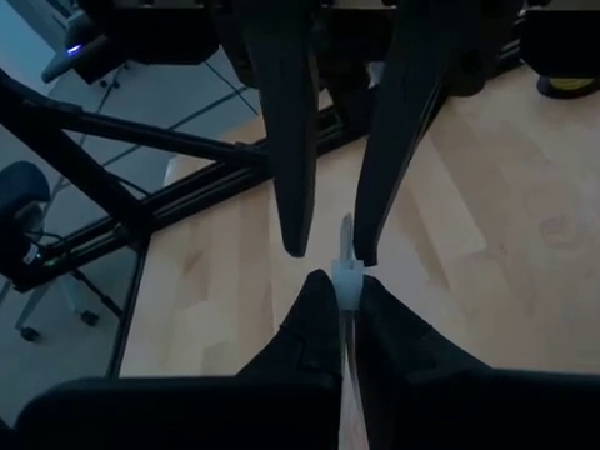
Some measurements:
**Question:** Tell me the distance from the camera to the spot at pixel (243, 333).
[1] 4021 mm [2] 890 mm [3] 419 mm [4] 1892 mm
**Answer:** 3

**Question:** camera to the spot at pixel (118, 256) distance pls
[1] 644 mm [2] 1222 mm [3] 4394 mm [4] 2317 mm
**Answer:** 1

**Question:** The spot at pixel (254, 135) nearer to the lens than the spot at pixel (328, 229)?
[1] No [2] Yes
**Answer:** 1

